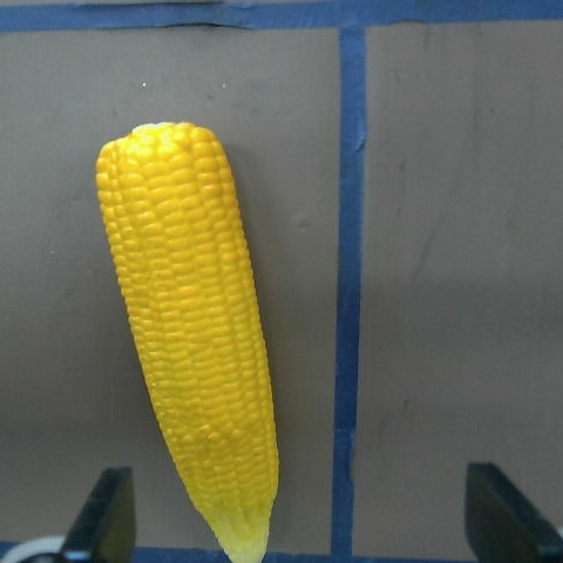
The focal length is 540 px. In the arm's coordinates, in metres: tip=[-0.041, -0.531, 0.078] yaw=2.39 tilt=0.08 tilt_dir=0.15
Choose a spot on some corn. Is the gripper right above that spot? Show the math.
Corn: pixel (168, 196)
Going straight down, the gripper lands at: (289, 383)
Error right in the picture ≈ -0.043 m
Error up in the picture ≈ 0.082 m
Picture right, in the arm's axes = (cos(yaw), sin(yaw)) = (cos(2.39), sin(2.39)) = (-0.731, 0.683)
Picture up, in the arm's axes = (-sin(yaw), cos(yaw)) = (-0.683, -0.731)
Move = error right × picture right + error up × picture up = -0.043 × (-0.731, 0.683) + 0.082 × (-0.683, -0.731) = (-0.025, -0.089) m
Target = tip + move = (-0.041, -0.531) + (-0.025, -0.089) = (-0.066, -0.620) m
Length of the move = √((-0.025)² + (-0.089)²) = 0.092 m
Lined up (within 0.02 m)? 0.092 ≥ 0.02, so no
